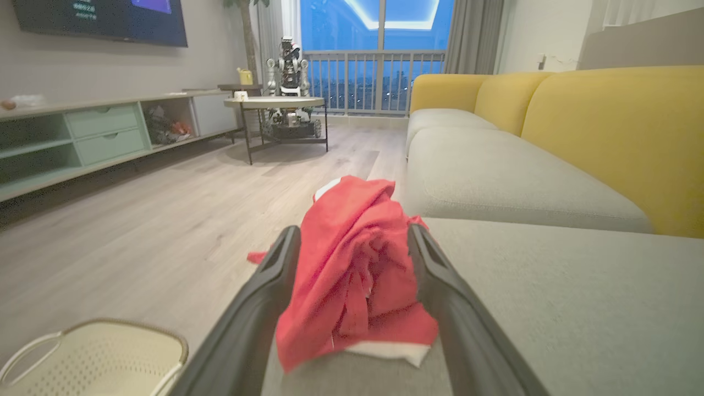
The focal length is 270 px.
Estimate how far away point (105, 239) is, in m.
1.089
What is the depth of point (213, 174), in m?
1.805
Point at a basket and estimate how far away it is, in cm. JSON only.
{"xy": [94, 357], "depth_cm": 58.5}
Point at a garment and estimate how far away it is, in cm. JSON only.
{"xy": [357, 275], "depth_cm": 24.4}
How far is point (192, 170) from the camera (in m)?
1.876
